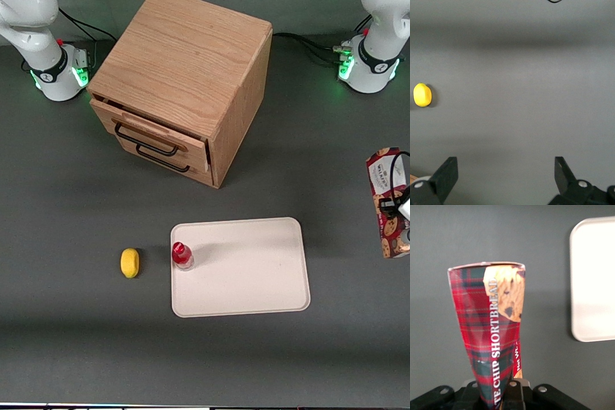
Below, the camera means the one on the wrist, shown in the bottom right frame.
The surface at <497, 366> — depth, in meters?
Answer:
0.097 meters
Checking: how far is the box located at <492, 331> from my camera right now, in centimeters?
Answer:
9.5 centimeters
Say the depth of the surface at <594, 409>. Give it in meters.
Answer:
0.467 meters
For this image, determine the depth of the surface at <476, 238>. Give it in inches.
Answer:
14.8 inches
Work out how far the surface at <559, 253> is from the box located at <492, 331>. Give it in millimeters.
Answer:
336 millimeters
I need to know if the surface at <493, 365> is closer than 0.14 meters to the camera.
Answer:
yep
